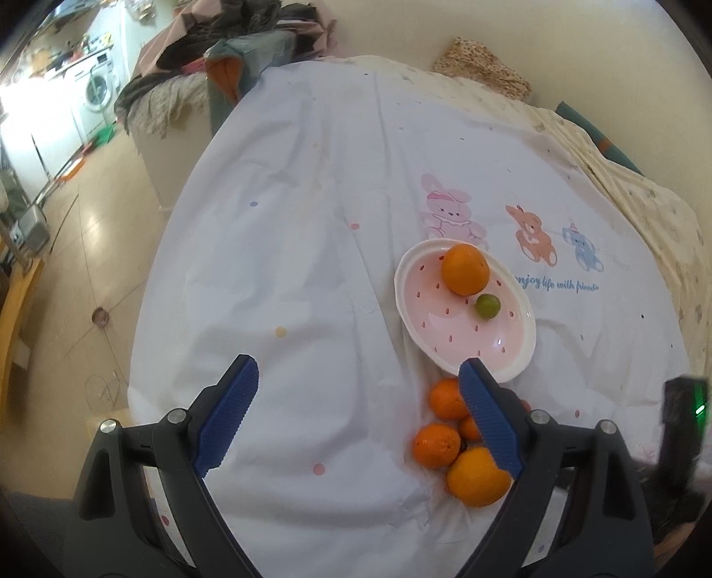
Operator: Less than 600 millimetres between the lens and the point at (257, 303)? Format: JSON
Robot: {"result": true}
Operator: Taking the point at (150, 450) as the closer one, how much farther is the point at (520, 330) (millimetres)? Format: JSON
Robot: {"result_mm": 252}
Operator: Please tell me the depth of the point at (373, 105) as seen from the camera. Report lengths in millimetres. Format: JSON
Robot: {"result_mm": 504}
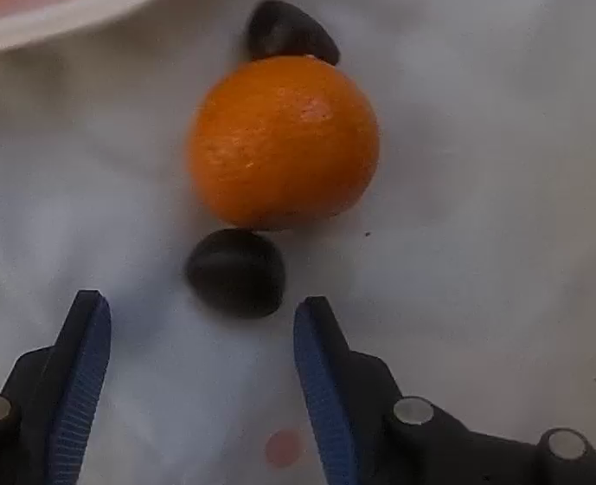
Operator: Less than 300 millimetres between the lens and the point at (182, 179)? Format: JSON
Robot: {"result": true}
Operator: Taking the point at (246, 168) as the closer one, how much farther is the point at (536, 51) (millimetres)? Format: JSON
Robot: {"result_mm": 35}
Operator: Please tell me the depth of the point at (361, 401) as seen from the camera. Report lengths in millimetres. Format: JSON
Robot: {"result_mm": 88}
